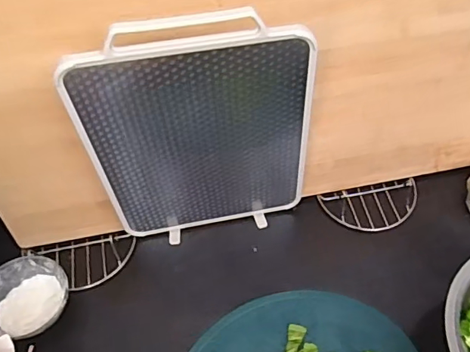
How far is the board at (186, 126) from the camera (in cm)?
64.3
